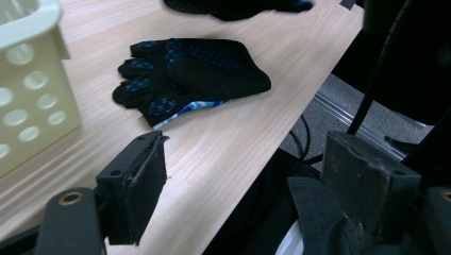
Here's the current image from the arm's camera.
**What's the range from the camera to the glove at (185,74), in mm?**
178mm.

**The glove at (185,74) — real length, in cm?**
12.9cm.

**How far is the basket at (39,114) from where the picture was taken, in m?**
0.118m.

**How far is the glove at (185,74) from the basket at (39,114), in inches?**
3.7in.

